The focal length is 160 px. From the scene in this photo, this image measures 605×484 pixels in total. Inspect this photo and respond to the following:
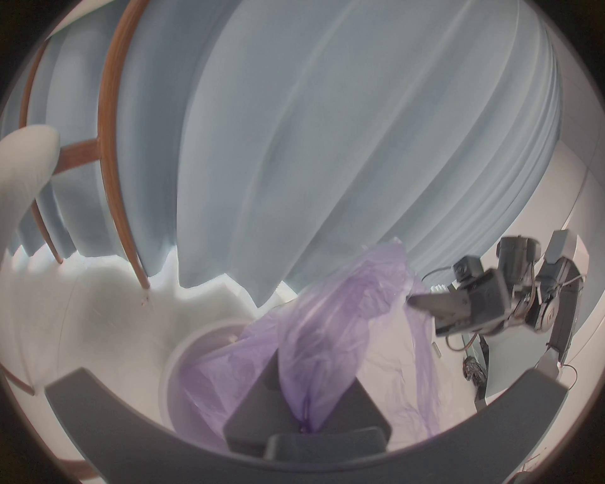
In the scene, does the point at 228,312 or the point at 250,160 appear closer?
the point at 250,160

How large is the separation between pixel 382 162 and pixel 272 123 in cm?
23.5

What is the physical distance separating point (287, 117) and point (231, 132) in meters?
0.109

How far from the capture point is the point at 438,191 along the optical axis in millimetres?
378

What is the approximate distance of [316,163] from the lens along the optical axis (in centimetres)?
24.8

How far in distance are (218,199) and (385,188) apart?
34.0cm

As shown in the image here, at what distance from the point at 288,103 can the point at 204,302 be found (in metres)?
0.523

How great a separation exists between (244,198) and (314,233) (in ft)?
0.544

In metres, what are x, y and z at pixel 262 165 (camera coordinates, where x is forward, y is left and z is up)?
(0.298, 0.080, 0.152)

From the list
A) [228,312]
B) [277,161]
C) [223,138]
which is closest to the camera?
[223,138]

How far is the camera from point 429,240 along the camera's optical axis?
1.844 ft

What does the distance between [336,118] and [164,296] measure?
0.575 metres

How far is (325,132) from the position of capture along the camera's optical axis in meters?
0.223

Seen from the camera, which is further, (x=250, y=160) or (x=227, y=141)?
(x=250, y=160)

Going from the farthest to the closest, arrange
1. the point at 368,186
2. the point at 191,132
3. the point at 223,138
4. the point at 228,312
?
the point at 228,312 > the point at 368,186 > the point at 223,138 > the point at 191,132

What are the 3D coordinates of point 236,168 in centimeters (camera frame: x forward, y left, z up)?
(25.0, 11.2, 12.6)

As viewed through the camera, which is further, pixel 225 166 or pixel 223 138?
pixel 225 166

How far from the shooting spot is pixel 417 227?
17.39 inches

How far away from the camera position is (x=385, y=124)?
7.15 inches

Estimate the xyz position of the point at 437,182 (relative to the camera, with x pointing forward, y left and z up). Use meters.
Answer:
(0.369, -0.388, 0.174)

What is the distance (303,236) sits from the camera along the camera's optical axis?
0.306 metres

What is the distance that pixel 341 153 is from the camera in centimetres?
22.4

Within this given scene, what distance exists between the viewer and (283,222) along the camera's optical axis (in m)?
0.320
